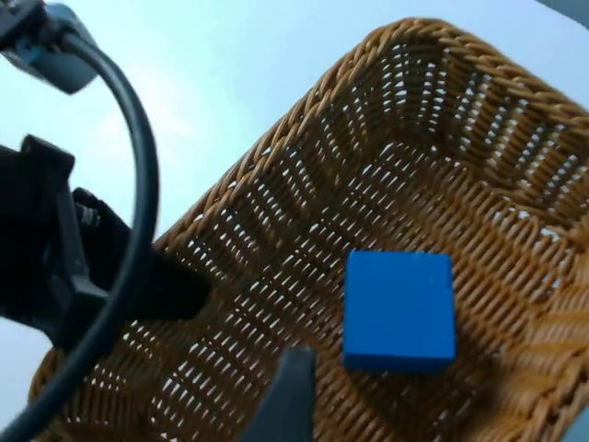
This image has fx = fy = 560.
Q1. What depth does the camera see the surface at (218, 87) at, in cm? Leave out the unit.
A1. 52.0

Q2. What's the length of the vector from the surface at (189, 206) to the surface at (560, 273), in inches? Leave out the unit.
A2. 11.2

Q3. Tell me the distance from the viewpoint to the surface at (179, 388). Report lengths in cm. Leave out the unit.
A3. 36.6

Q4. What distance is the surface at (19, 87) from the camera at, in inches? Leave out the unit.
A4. 21.5

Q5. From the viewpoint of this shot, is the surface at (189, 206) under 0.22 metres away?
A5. no

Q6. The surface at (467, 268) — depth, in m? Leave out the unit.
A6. 0.375

